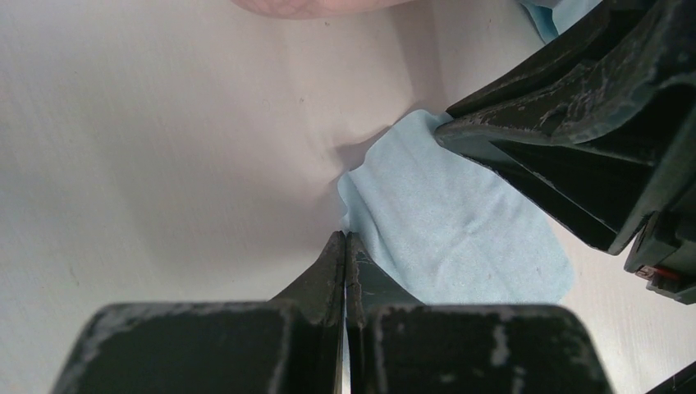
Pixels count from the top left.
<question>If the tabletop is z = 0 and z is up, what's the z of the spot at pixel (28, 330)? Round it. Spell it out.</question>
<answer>zero centimetres</answer>
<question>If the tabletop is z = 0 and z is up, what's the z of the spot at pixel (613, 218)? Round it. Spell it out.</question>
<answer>seven centimetres</answer>
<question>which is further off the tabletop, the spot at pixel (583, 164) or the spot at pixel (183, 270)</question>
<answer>the spot at pixel (583, 164)</answer>
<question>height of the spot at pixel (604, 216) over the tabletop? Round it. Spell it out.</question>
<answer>seven centimetres</answer>
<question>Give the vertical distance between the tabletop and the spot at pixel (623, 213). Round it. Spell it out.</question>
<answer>seven centimetres</answer>
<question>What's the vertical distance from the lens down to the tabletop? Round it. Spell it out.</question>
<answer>fifteen centimetres</answer>
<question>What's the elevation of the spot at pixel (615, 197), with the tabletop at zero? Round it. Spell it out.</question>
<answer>seven centimetres</answer>
